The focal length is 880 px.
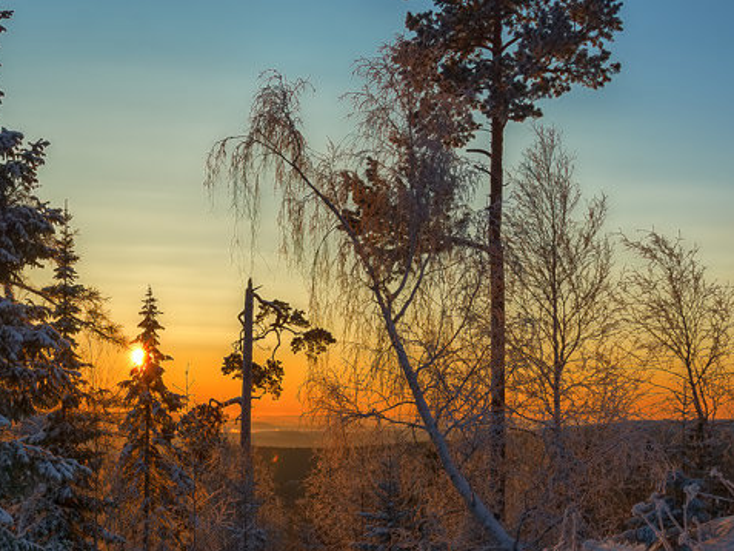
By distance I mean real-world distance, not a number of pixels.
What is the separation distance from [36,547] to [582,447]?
7594 mm

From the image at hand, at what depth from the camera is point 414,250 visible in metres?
11.9

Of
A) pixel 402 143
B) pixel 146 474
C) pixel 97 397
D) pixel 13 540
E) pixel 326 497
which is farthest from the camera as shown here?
pixel 326 497

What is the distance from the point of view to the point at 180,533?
2240cm

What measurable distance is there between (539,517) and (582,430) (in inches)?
59.5

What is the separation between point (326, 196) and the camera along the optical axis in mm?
12074

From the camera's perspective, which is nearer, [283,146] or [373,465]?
[283,146]

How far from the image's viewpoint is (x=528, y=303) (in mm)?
13691

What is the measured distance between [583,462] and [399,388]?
262 centimetres

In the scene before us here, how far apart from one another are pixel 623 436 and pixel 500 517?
2074 mm

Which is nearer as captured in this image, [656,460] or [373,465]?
[656,460]

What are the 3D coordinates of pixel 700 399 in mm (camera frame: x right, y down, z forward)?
(8279, 3282, 23821)

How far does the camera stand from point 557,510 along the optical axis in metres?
11.9

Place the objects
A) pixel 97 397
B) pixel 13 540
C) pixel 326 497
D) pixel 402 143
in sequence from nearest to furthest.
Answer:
1. pixel 13 540
2. pixel 402 143
3. pixel 97 397
4. pixel 326 497

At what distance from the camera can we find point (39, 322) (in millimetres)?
10779

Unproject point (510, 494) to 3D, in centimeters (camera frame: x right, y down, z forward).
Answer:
(212, 334, 1347)

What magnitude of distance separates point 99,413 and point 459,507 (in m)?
7.98

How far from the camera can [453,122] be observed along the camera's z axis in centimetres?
1241

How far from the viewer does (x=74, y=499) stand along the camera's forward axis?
16.8 metres

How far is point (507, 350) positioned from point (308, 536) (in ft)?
75.9

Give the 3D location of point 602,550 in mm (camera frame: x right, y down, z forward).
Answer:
(3123, 3735, 12131)

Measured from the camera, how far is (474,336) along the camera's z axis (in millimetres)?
12686

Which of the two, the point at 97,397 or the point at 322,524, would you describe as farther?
the point at 322,524
